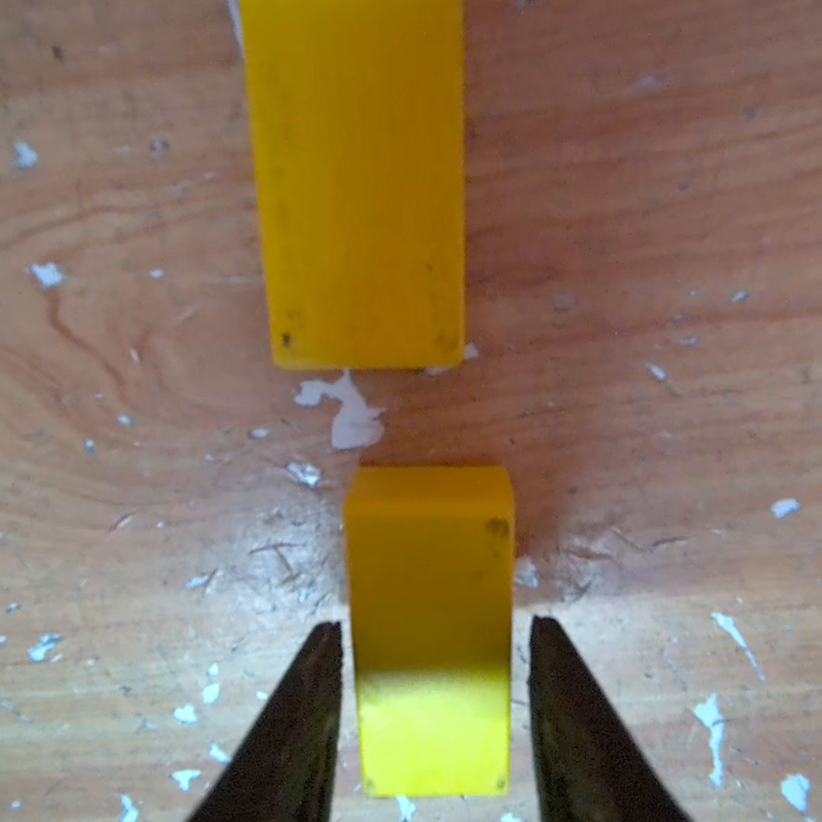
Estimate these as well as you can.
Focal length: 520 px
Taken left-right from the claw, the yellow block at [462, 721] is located 0.3 cm to the right.
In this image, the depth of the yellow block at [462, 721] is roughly 8.4 cm.
